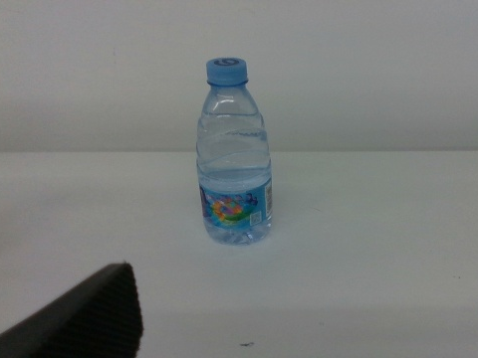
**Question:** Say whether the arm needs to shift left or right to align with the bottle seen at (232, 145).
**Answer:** left

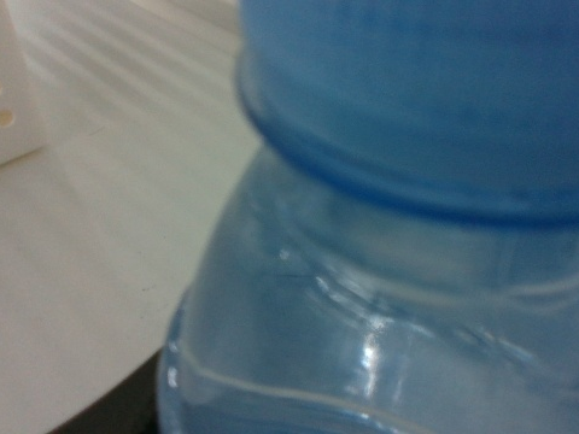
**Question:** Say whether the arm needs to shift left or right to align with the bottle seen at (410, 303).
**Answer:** right

